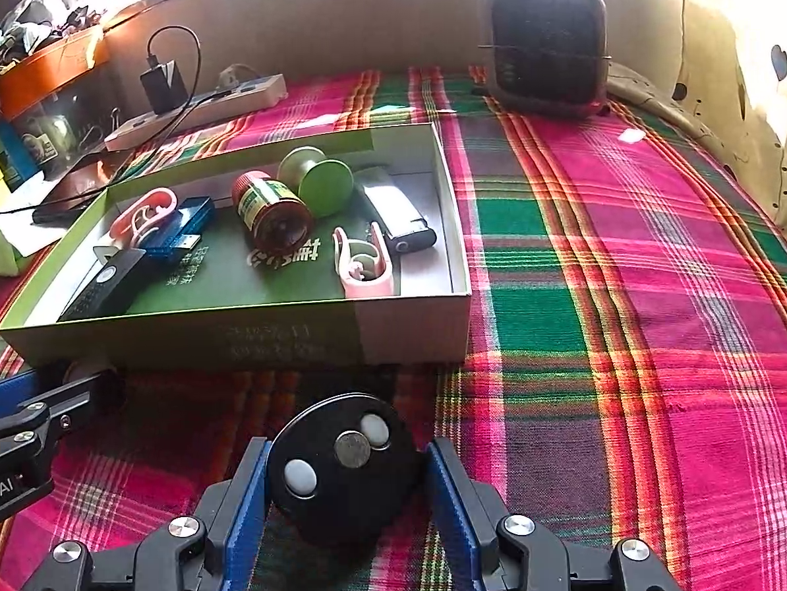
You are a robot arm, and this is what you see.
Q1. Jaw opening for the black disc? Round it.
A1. 4 cm

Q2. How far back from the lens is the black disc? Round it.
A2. 11 cm

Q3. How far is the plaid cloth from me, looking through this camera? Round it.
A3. 13 cm

